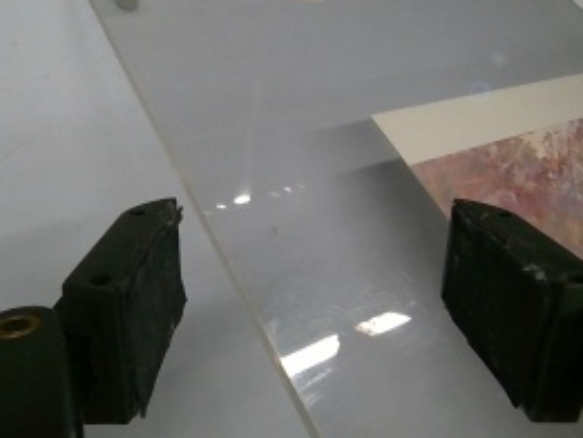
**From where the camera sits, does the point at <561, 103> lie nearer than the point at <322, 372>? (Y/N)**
N

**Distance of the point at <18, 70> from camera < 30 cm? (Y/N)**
Y

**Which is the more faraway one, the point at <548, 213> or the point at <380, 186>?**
the point at <380, 186>

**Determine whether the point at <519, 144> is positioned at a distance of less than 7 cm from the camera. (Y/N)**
N

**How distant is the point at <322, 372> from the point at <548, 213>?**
8.7 cm

